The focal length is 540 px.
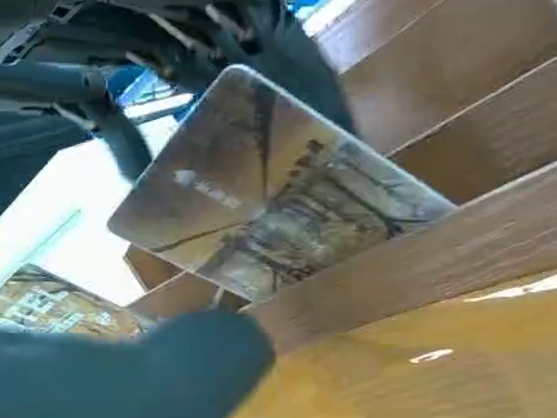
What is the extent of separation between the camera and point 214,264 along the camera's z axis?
0.400ft

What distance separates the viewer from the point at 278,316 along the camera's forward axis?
0.125 meters

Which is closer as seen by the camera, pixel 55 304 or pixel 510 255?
pixel 510 255

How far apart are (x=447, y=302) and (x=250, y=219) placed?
4.1 cm

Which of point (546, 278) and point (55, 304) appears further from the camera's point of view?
point (55, 304)

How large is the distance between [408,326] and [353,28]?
6.66 inches

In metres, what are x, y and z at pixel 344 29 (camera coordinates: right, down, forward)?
(0.029, -0.080, 0.244)

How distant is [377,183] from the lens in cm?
9.9

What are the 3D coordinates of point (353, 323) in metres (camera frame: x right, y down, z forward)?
(0.016, 0.024, 0.116)

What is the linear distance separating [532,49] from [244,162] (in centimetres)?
11.6

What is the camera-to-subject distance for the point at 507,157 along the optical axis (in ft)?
0.384

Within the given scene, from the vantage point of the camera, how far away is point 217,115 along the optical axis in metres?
0.091

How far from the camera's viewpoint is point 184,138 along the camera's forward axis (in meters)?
0.095

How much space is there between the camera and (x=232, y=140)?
95 millimetres

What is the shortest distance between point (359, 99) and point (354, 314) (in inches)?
4.17

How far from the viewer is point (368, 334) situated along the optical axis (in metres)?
0.114

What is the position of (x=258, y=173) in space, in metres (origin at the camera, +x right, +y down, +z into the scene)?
(-0.004, -0.007, 0.100)

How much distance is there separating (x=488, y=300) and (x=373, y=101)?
0.112 metres

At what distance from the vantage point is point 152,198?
0.354 ft
